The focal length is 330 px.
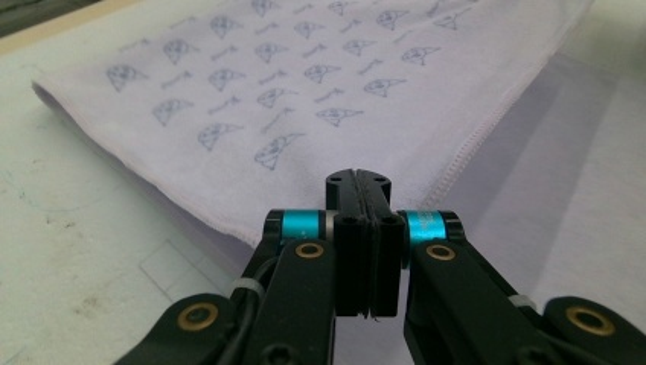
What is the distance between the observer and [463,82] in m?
0.225

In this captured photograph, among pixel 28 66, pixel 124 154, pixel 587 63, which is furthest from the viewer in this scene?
pixel 587 63

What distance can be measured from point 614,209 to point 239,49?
0.967 ft

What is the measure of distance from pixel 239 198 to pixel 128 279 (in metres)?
0.073

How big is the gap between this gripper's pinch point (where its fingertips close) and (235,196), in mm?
95

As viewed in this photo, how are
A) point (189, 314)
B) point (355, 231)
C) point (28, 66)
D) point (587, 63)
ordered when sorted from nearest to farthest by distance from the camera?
point (189, 314) → point (355, 231) → point (28, 66) → point (587, 63)

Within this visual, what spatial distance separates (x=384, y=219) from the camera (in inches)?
3.35

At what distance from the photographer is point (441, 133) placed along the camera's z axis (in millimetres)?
196

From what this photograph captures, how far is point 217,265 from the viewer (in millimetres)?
183

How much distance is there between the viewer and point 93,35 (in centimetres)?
30.9

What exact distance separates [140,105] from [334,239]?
0.204 metres

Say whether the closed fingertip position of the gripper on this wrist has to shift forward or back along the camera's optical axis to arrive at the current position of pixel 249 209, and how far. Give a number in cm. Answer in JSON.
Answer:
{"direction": "forward", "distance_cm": 6.8}

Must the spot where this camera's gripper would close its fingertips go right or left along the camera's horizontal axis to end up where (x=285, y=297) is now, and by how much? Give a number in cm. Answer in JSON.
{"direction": "left", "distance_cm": 1.7}

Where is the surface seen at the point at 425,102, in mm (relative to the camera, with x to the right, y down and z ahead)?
(69, -52, 217)

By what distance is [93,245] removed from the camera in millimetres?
187

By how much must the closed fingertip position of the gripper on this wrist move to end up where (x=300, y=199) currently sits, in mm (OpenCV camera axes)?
(-22, 3, 65)

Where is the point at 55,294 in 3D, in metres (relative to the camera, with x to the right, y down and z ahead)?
(-0.138, 0.059, 0.170)

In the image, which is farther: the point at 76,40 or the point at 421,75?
the point at 76,40

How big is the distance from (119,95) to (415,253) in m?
0.239

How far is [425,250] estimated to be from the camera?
73 mm

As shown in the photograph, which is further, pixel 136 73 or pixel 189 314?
pixel 136 73

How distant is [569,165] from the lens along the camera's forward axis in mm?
248

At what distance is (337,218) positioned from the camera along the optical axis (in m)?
0.086

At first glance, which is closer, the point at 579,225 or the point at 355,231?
the point at 355,231

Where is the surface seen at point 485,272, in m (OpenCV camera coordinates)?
(0.033, 0.018, 0.065)

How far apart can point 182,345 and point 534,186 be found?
25.1 cm

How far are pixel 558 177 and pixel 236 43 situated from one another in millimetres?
265
